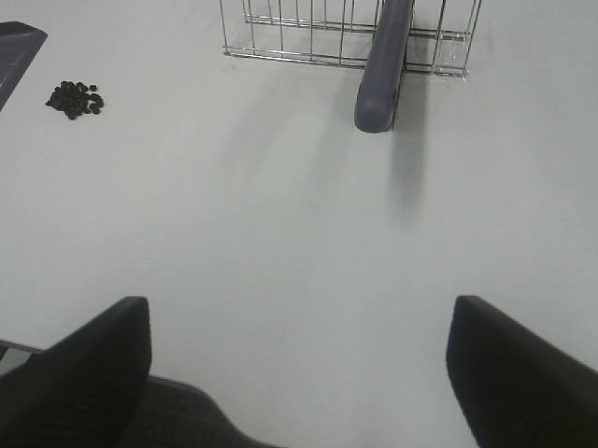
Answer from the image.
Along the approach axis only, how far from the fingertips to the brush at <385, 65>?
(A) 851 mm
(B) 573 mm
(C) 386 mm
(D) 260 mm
D
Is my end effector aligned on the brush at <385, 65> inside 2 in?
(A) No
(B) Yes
A
